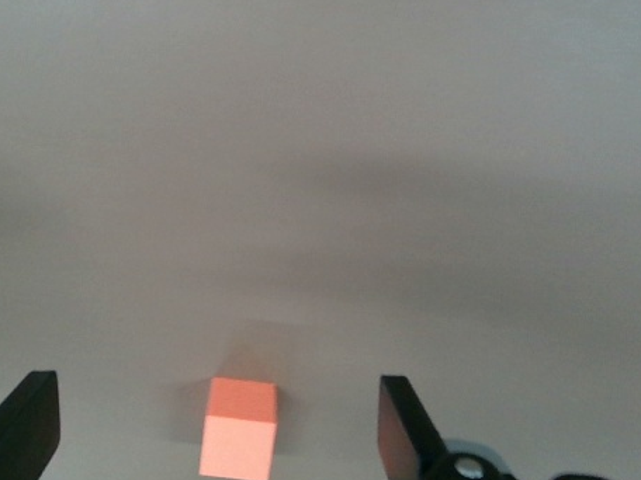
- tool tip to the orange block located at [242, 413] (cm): 34.2
